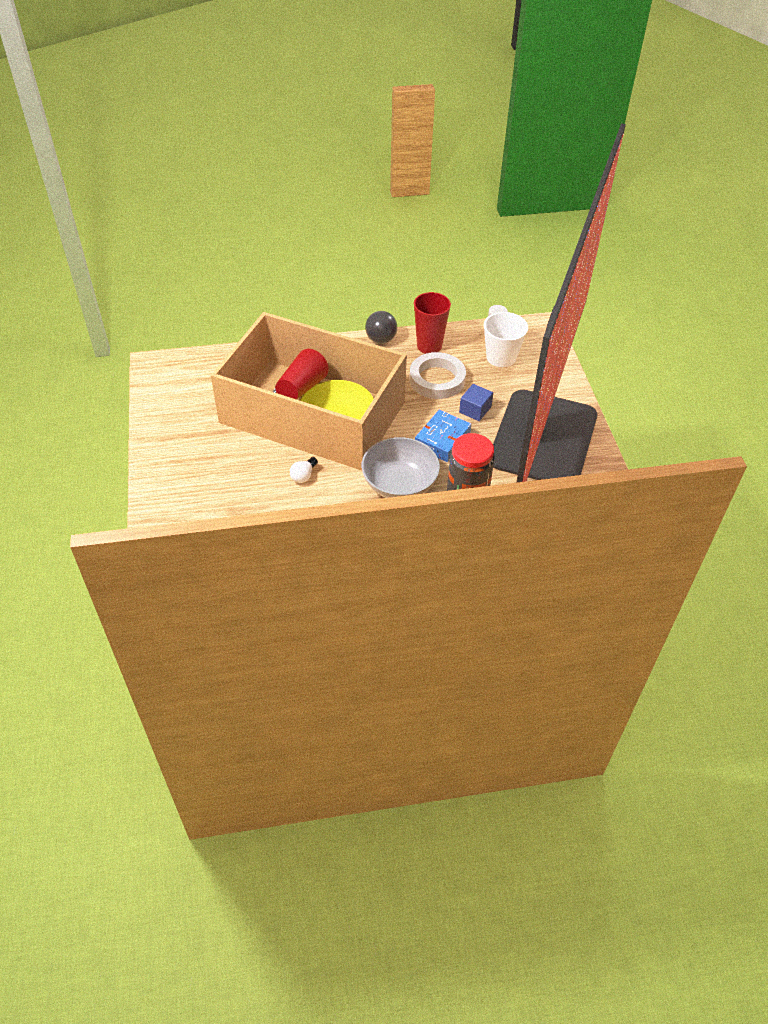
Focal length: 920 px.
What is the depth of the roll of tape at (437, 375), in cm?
180.6
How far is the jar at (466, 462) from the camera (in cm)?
149.8
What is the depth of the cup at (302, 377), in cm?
168.7
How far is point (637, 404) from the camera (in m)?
2.85
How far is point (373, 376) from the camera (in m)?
1.77
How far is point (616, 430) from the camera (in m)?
2.78
